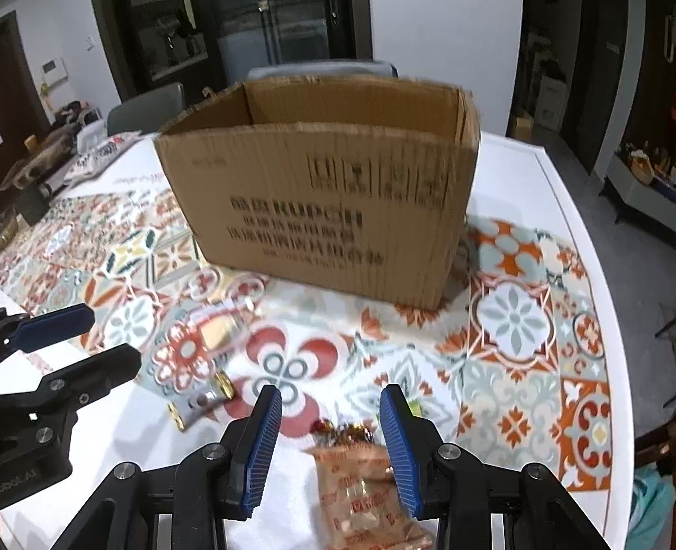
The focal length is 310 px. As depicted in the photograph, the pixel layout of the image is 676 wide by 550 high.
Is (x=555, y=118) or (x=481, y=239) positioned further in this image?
(x=555, y=118)

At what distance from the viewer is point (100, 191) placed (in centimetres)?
51.0

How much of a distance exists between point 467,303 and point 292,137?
0.20 metres

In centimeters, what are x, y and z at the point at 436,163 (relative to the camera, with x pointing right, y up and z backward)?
(5.1, 5.9, -14.8)

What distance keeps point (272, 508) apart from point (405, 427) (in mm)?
143

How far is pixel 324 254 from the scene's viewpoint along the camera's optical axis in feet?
0.77

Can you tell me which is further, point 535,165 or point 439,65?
point 439,65

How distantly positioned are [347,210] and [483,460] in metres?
0.19

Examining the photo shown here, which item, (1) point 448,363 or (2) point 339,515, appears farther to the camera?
(1) point 448,363

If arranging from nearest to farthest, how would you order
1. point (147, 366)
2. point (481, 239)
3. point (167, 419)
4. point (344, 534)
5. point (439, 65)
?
point (344, 534) < point (167, 419) < point (147, 366) < point (481, 239) < point (439, 65)

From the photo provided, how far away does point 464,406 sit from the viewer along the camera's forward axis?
196mm

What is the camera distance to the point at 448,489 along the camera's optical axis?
59 mm

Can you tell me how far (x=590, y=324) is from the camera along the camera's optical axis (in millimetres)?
227

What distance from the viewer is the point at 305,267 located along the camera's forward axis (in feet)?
0.84

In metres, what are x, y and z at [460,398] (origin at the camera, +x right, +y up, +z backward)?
(0.090, -0.088, -0.200)

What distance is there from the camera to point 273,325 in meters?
0.25

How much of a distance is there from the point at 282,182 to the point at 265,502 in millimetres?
211

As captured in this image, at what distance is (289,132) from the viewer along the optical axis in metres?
0.16

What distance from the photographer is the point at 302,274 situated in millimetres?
266

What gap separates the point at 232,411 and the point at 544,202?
449mm

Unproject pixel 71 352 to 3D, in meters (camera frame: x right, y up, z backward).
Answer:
(-0.302, -0.076, -0.245)

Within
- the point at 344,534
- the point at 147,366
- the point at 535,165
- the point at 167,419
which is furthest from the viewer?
the point at 535,165

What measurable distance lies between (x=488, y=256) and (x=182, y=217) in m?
0.38
